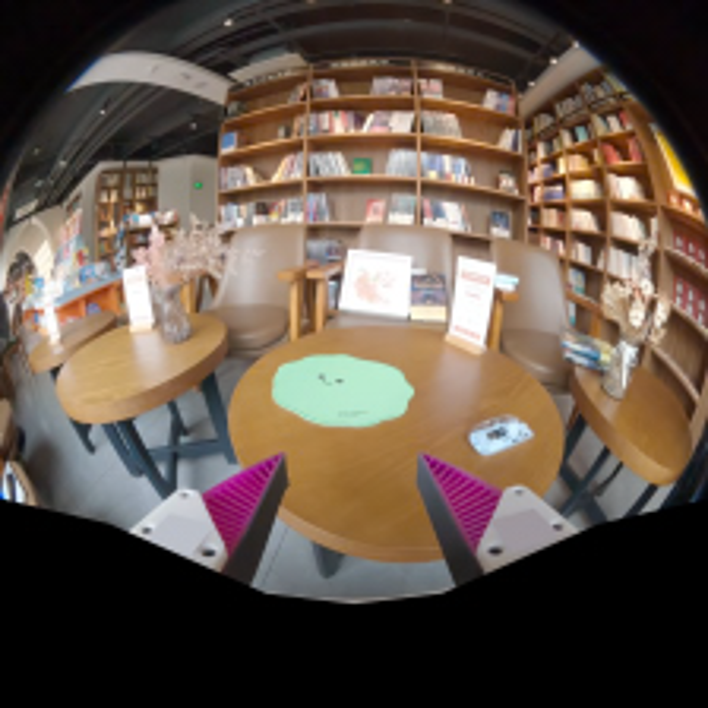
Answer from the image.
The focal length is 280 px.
Query: Given 3000 millimetres, is the spot at (165, 169) nearer the camera than that?
Result: No.
Query: Where in the image do you see the green mat, and how far from the camera (in millimetres)?
Result: (342, 390), 480 millimetres
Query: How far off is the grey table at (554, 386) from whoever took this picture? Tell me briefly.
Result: I can't find the grey table in this picture.
